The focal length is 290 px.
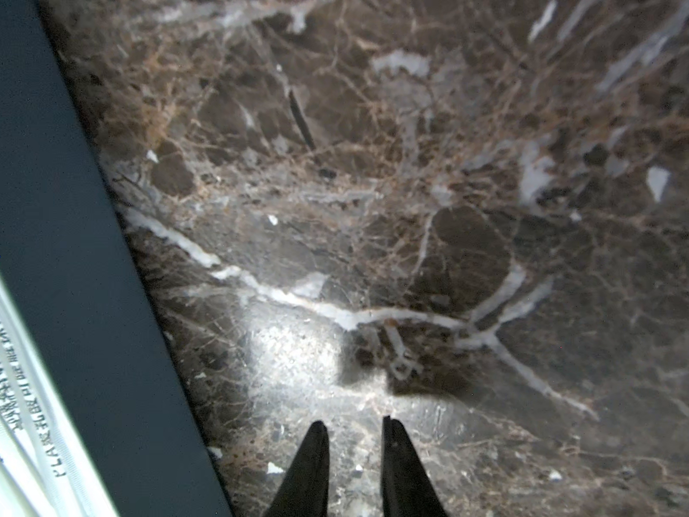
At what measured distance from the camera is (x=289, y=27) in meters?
0.083

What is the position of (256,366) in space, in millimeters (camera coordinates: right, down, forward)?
(-35, 40, 115)

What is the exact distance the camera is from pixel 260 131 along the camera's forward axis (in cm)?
9.2

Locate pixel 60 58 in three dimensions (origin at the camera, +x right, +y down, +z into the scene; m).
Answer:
(-0.093, -0.061, 0.099)

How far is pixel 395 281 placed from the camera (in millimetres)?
95

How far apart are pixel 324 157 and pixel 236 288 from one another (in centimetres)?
5.4

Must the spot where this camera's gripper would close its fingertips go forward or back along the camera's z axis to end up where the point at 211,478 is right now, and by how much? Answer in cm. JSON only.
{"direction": "forward", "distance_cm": 3.4}

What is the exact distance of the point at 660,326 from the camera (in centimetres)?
8.3

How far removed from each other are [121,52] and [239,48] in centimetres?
4.0

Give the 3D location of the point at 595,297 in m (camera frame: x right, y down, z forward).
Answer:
(0.075, 0.011, 0.084)

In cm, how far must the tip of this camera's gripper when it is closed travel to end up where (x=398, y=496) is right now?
3.1

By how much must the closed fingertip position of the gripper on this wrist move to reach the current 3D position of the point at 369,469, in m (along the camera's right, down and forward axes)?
(0.007, 0.028, 0.023)

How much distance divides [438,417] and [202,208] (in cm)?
11.0

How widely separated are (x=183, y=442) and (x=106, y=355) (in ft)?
0.157

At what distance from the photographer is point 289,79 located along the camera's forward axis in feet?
0.285

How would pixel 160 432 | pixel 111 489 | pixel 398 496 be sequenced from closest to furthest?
pixel 398 496
pixel 111 489
pixel 160 432

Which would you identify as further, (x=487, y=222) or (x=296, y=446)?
(x=296, y=446)

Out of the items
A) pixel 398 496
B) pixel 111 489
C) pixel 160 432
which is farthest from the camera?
pixel 160 432

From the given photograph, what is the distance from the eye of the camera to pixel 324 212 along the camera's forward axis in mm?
94

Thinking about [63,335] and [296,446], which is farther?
[296,446]

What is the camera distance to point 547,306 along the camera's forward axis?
88mm

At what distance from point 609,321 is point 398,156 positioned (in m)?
0.079

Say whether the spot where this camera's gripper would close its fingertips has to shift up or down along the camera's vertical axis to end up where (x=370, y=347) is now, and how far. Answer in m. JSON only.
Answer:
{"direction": "up", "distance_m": 0.023}

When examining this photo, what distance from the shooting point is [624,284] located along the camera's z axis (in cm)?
8.2

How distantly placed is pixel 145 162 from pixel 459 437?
0.475 ft

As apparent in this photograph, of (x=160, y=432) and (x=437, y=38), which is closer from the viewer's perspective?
(x=437, y=38)

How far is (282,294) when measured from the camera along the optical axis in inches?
4.12
